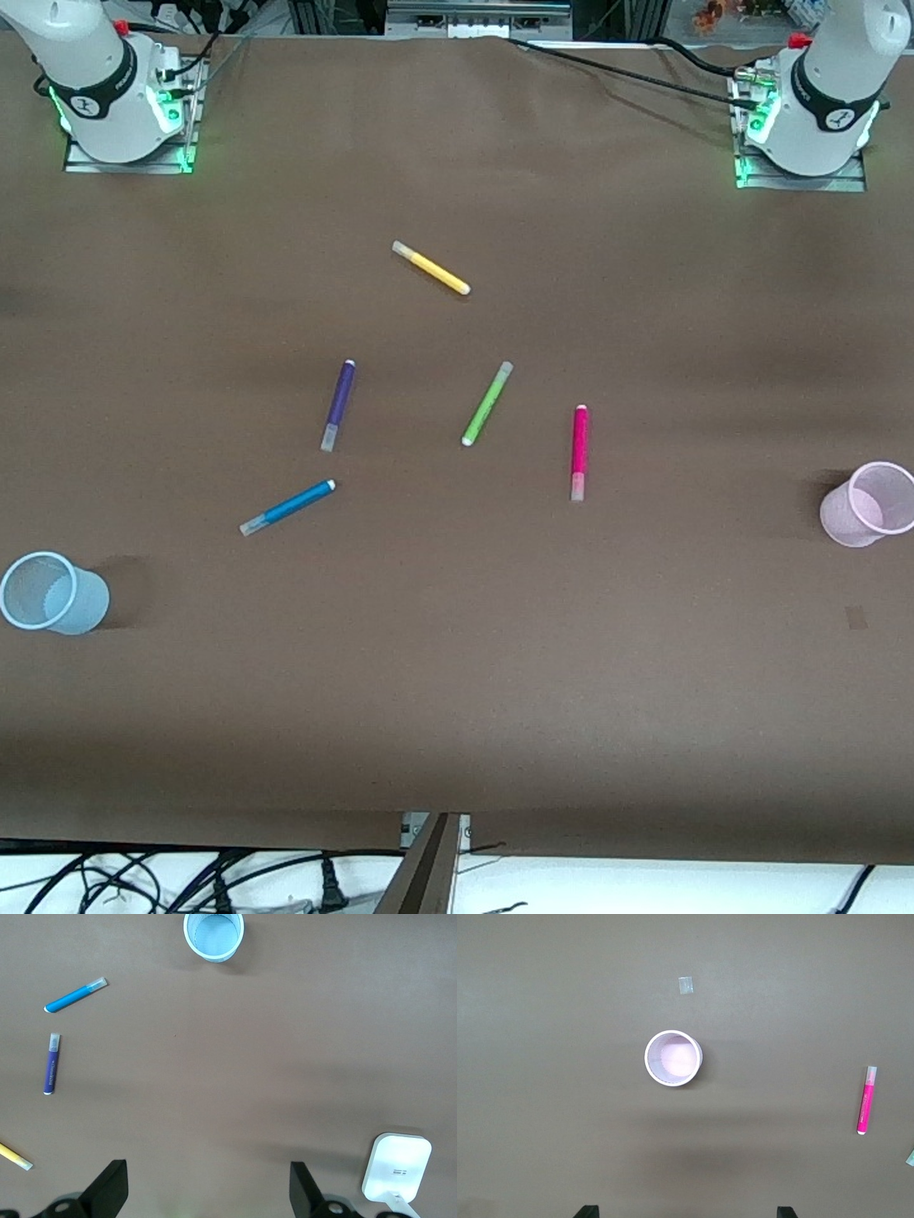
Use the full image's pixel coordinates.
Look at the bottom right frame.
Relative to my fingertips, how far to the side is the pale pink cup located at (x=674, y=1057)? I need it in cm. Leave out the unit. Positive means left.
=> 5.5
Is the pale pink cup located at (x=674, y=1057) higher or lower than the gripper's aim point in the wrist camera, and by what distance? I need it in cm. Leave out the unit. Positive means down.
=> -10.7
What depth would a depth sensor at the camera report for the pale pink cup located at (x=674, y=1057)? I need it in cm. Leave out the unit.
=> 57.4
